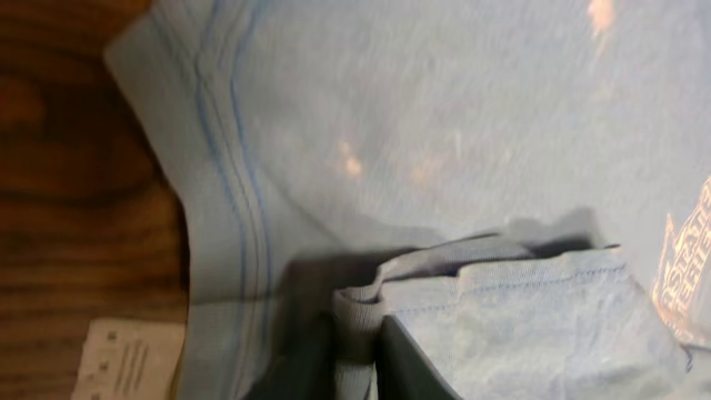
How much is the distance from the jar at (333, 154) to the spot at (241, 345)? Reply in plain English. I can't find the jar in this picture.
Give me the depth of the spot at (423, 268). Reply in plain English. The camera is 128 mm from the spot at (423, 268).
